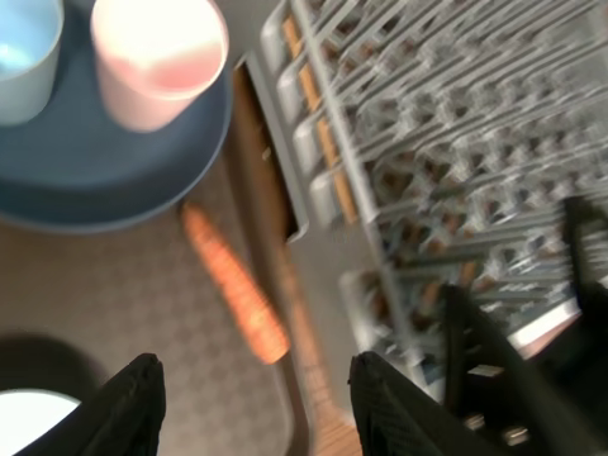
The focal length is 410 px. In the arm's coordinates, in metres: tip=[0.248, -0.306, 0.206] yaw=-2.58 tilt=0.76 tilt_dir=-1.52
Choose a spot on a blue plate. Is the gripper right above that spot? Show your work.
Blue plate: pixel (69, 175)
Spot straight below the gripper: (122, 328)
Error right in the image ≈ -0.042 m
Error up in the image ≈ 0.103 m
Image right, in the arm's axes = (cos(yaw), sin(yaw)) = (cos(-2.58), sin(-2.58)) = (-0.846, -0.533)
Image up, in the arm's axes = (-sin(yaw), cos(yaw)) = (0.533, -0.846)
Move = error right × image right + error up × image up = -0.042 × (-0.846, -0.533) + 0.103 × (0.533, -0.846) = (0.090, -0.065) m
Goal = tip + move = (0.248, -0.306) + (0.090, -0.065) = (0.338, -0.371) m
Length of the move = √(0.090² + (-0.065)²) = 0.111 m
Lined up (within 0.02 m)? 0.111 ≥ 0.02, so no
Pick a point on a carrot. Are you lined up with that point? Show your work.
Carrot: pixel (255, 317)
Spot straight below the gripper: (122, 328)
Error right in the image ≈ 0.089 m
Error up in the image ≈ 0.008 m
Image right, in the arm's axes = (cos(yaw), sin(yaw)) = (cos(-2.58), sin(-2.58)) = (-0.846, -0.533)
Image up, in the arm's axes = (-sin(yaw), cos(yaw)) = (0.533, -0.846)
Move = error right × image right + error up × image up = 0.089 × (-0.846, -0.533) + 0.008 × (0.533, -0.846) = (-0.071, -0.054) m
Goal = tip + move = (0.248, -0.306) + (-0.071, -0.054) = (0.177, -0.360) m
Length of the move = √((-0.071)² + (-0.054)²) = 0.089 m
Lined up (within 0.02 m)? 0.089 ≥ 0.02, so no
